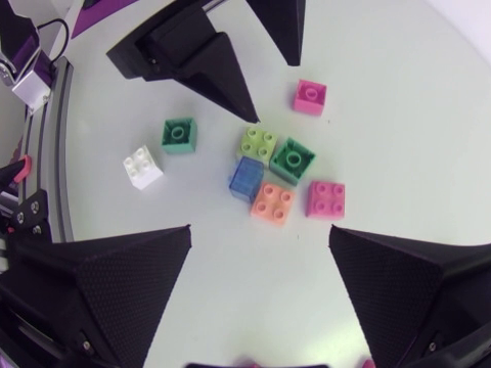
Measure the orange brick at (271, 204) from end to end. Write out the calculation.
Actual span ~ 3.1 cm
Opposite edges: (266, 220), (279, 186)
Span in the image = sqrt((279 - 266)**2 + (220 - 186)**2) = 36 px
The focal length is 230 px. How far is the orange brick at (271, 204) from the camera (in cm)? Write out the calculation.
Depth = focal length * actual span / span in the image = 230 * 3.1 / 36 = 19.8 cm
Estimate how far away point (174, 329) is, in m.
0.174
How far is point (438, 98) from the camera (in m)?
0.267
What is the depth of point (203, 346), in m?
0.169
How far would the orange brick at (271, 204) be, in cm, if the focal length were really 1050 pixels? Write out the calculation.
Depth = focal length * actual span / span in the image = 1050 * 3.1 / 36 = 90.4 cm
